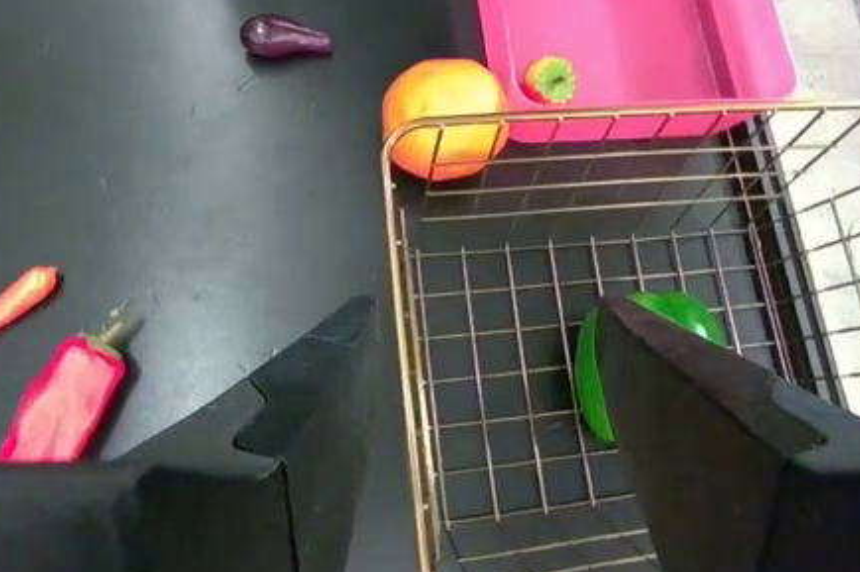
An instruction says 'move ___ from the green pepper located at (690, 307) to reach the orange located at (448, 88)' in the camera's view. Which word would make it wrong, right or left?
right

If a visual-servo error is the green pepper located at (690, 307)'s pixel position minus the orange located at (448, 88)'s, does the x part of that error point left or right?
right

